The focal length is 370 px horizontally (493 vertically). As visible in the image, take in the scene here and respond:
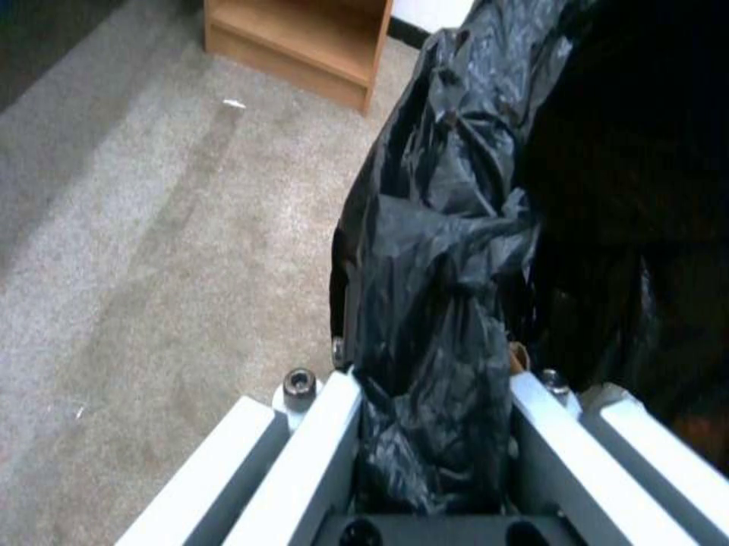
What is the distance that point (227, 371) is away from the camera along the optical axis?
0.516 metres

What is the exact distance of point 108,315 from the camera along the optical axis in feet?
1.661

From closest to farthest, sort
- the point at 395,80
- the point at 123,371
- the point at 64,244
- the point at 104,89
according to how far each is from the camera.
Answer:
the point at 123,371 → the point at 64,244 → the point at 104,89 → the point at 395,80

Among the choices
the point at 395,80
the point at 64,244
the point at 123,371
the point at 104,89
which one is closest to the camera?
the point at 123,371

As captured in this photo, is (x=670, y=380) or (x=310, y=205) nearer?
(x=670, y=380)

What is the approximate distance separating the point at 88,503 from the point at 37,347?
0.172m

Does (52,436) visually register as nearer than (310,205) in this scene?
Yes

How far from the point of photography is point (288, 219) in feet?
2.252

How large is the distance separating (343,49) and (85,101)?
0.546 metres

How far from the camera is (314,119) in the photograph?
2.813 ft

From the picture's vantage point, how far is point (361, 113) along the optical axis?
92.0cm

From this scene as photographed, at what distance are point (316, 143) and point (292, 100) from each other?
4.75 inches

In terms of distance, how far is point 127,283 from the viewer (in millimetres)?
537

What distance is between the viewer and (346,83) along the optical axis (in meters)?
0.886

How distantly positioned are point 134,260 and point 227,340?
17.2cm

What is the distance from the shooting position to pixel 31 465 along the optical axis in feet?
1.320

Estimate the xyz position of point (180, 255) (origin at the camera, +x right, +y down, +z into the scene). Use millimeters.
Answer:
(-287, -19, 585)

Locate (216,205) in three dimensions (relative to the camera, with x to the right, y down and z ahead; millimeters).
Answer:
(-258, -89, 657)

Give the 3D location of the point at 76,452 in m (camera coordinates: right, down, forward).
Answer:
(-0.324, 0.153, 0.419)

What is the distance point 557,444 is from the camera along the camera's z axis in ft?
0.234

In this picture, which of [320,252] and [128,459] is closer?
[128,459]

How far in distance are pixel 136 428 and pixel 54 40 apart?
68.2 cm

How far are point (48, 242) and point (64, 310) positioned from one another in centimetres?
10.0
